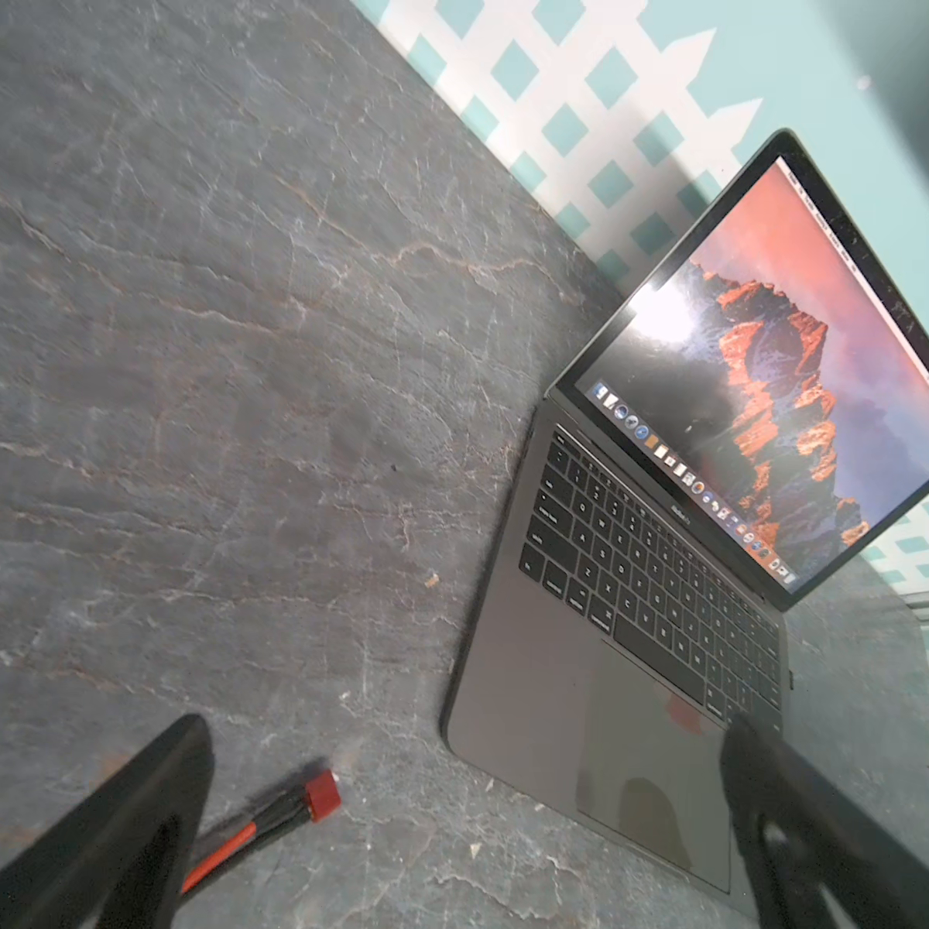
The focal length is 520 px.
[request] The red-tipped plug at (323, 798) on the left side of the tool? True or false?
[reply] True.
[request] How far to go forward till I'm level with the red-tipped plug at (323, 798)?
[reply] Approximately 5.6 centimeters.
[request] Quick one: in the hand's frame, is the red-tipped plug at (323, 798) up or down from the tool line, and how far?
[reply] Down 10.8 centimeters.
